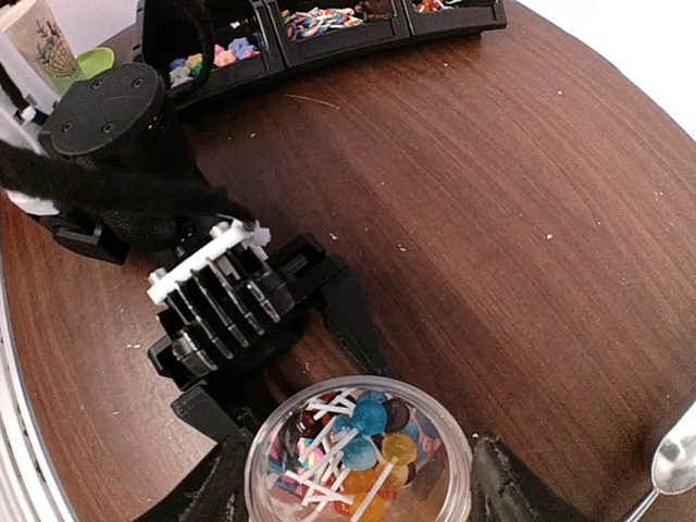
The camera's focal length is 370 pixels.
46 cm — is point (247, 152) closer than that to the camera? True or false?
true

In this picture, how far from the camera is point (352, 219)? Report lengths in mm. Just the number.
259

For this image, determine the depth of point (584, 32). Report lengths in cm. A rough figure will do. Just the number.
36

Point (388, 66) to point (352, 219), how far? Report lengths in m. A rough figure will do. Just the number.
0.18

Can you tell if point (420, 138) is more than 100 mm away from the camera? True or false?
true

